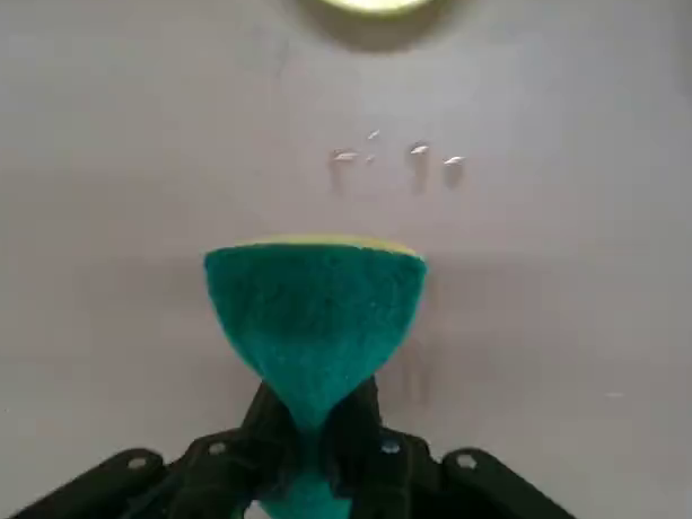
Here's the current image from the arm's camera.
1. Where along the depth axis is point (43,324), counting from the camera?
297 mm
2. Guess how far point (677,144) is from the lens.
238 mm
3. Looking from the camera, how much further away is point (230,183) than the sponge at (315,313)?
144 mm
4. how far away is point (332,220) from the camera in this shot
264 mm
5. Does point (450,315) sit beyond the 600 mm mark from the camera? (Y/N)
N
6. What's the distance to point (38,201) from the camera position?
280 mm
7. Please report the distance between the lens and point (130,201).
274 mm
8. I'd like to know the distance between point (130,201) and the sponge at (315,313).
205 mm
